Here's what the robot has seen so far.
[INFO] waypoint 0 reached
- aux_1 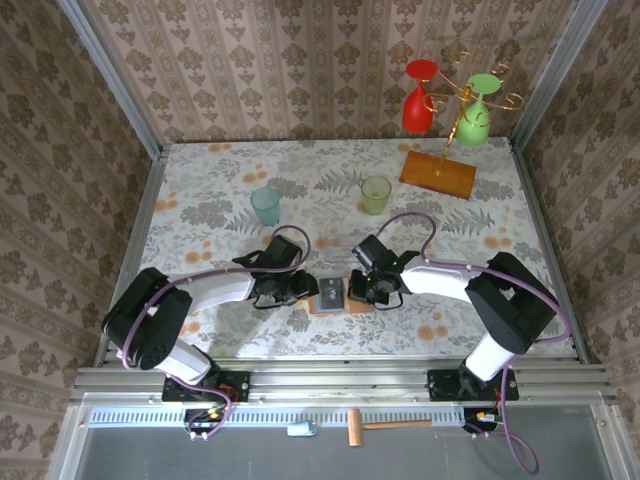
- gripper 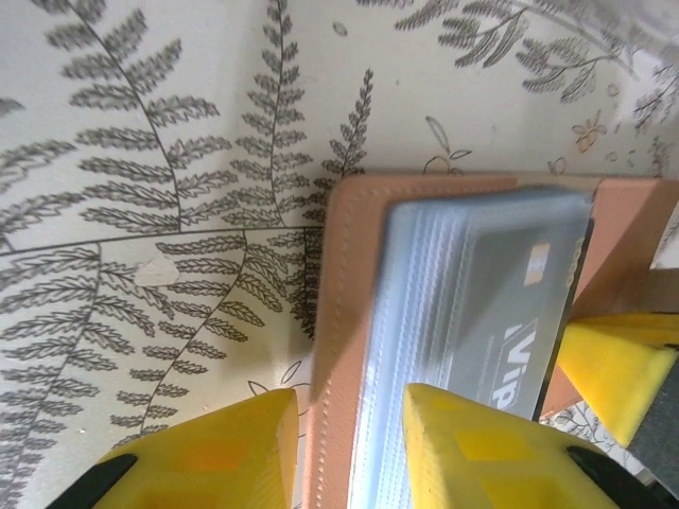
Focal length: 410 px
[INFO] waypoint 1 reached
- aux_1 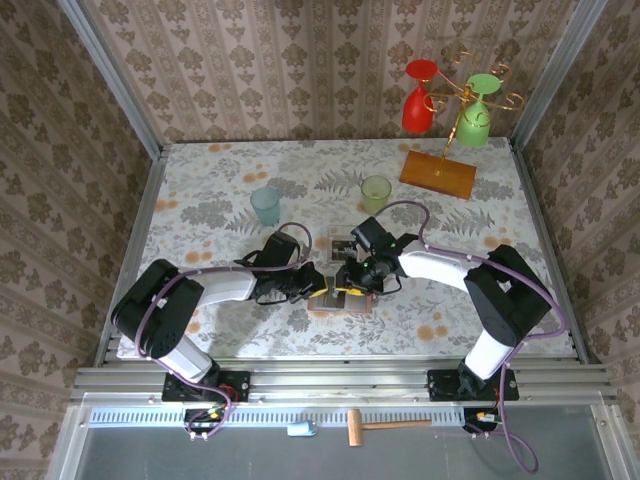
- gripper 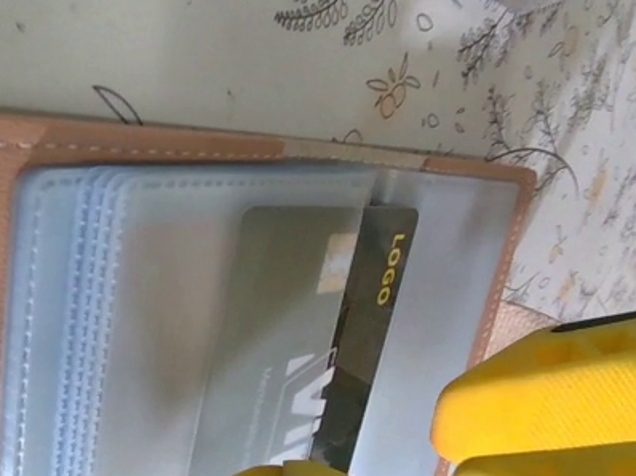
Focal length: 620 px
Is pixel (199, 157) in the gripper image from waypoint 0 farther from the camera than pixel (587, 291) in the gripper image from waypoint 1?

Nope.

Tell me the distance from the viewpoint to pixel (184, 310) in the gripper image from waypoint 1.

8.7 cm.

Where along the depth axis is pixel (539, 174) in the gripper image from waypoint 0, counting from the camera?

12.5 cm.

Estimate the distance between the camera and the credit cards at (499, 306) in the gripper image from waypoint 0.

10.4 cm.

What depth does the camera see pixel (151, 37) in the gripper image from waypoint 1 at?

8.3 cm.

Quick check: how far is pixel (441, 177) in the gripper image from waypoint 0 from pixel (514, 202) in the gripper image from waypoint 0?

1.9 cm.

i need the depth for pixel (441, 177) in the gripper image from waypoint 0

9.4 cm.

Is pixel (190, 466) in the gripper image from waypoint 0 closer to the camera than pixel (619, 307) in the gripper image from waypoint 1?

Yep.

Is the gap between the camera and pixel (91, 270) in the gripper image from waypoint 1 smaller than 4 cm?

Nope.

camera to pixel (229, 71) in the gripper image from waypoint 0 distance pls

7.1 cm.

